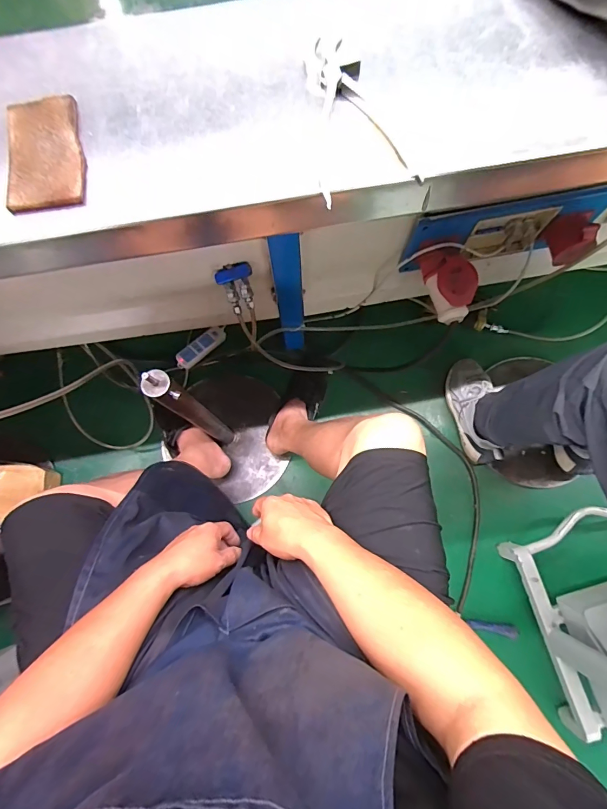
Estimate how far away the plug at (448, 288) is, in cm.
69.6
